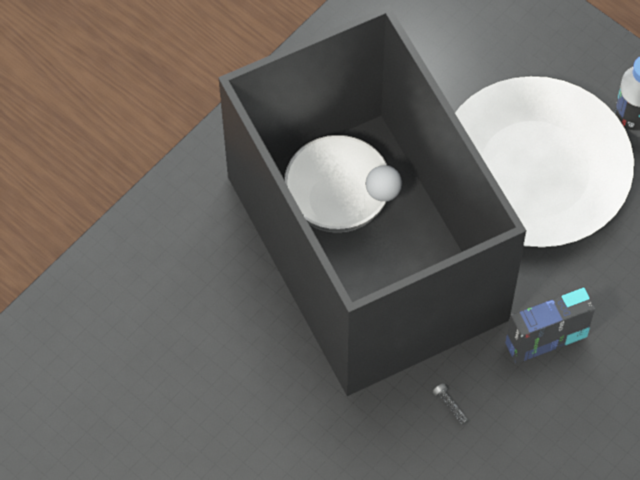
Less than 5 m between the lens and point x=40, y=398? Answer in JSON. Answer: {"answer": true}
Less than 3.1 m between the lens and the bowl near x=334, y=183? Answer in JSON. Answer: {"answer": true}
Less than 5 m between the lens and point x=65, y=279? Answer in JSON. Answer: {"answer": true}
